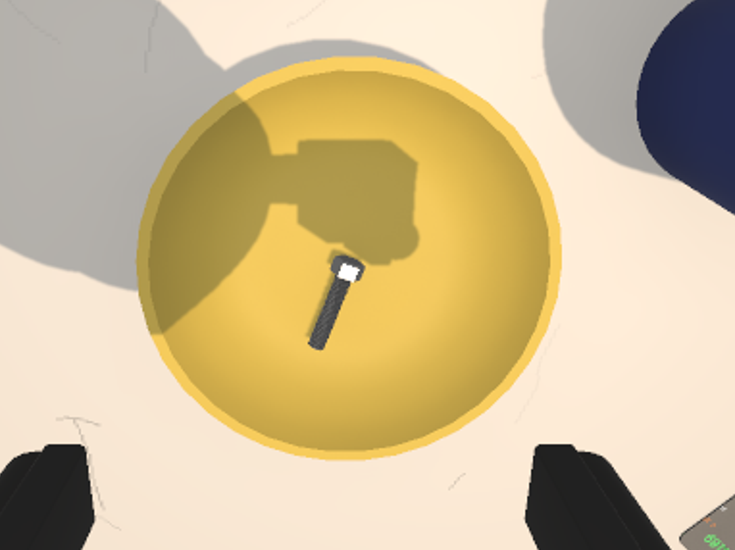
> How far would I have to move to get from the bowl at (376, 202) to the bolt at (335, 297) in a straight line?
28 mm
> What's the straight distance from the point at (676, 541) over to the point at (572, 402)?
68 mm
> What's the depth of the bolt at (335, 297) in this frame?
176 mm
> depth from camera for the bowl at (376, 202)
174 mm
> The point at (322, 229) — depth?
175 mm
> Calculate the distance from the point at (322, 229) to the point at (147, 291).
49 mm
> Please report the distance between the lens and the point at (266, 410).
178 mm
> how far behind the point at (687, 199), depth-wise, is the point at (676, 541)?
39 mm
